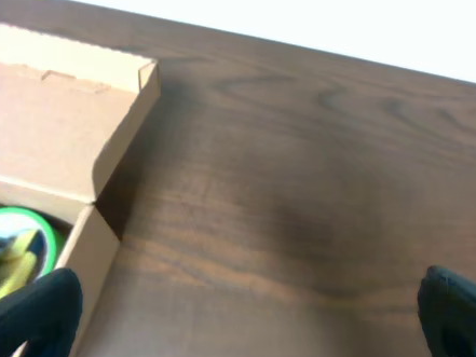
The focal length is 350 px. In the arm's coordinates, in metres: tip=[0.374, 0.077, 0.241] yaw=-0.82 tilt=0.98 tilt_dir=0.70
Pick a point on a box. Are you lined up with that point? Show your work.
Box: at (29, 100)
Where the gripper would land if lowered straight down: (221, 353)
Gap right in the picture ~ -0.186 m
Gap up in the picture ~ 0.194 m
Picture right, in the arm's axes = (cos(yaw), sin(yaw)) = (cos(-0.82), sin(-0.82)) = (0.682, -0.731)
Picture up, in the arm's axes = (-sin(yaw), cos(yaw)) = (0.731, 0.682)
Move = gap right * picture right + gap up * picture up = -0.186 * (0.682, -0.731) + 0.194 * (0.731, 0.682) = (0.015, 0.268) m
Target = tip + move = (0.374, 0.077) + (0.015, 0.268) = (0.389, 0.345) m
Length of the move = sqrt(0.015**2 + 0.268**2) = 0.268 m
Lined up (within 0.02 m)? 0.268 >= 0.02, so no
